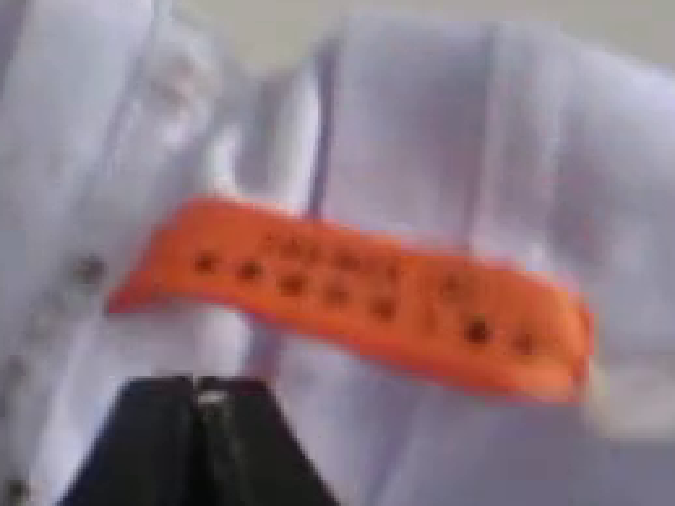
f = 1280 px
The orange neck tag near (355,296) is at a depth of 17 cm.
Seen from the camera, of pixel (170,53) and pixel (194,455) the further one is pixel (170,53).
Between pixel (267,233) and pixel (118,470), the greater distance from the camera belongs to pixel (267,233).
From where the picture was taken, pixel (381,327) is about 16 cm away.
